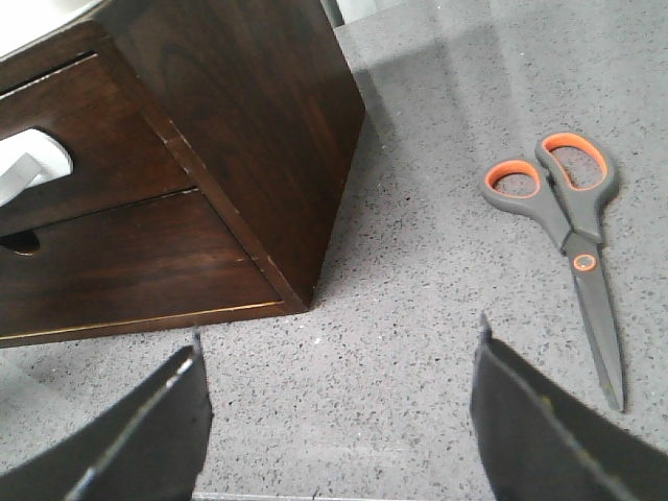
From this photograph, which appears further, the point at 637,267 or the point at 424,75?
the point at 424,75

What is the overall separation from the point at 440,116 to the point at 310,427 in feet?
0.944

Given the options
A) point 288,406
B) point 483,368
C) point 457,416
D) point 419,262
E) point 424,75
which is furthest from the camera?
point 424,75

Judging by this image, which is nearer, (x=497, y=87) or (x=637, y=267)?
(x=637, y=267)

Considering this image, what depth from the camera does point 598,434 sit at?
0.225 ft

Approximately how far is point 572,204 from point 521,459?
25.1cm

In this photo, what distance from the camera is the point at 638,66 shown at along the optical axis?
381 mm

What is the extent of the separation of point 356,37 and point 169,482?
2.152ft

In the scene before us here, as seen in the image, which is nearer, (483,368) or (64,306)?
(483,368)

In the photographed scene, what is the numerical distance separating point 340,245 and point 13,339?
0.319 metres

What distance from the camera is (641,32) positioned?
16.11 inches

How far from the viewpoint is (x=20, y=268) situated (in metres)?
0.371

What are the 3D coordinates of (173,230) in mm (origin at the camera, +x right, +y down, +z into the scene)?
(-98, -6, 305)

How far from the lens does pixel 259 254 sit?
309 millimetres

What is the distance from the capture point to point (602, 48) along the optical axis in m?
0.417

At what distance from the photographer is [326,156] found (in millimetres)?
407

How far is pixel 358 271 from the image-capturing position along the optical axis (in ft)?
1.155

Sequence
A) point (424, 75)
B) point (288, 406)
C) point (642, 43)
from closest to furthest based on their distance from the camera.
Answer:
point (288, 406) → point (642, 43) → point (424, 75)

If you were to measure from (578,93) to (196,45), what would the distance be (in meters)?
0.281

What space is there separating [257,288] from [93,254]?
0.362 feet

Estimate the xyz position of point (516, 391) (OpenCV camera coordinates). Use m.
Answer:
(0.028, 0.024, 0.082)

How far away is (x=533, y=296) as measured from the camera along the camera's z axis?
0.922ft

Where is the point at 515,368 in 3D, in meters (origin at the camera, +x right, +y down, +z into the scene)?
(0.029, 0.021, 0.085)
